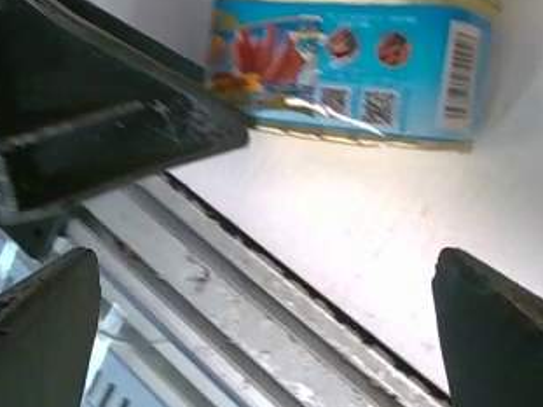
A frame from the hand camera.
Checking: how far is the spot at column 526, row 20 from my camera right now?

0.234 m

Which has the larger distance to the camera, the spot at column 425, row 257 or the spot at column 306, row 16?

The spot at column 425, row 257

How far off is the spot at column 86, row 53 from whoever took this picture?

0.201 m

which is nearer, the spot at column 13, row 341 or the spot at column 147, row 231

The spot at column 13, row 341

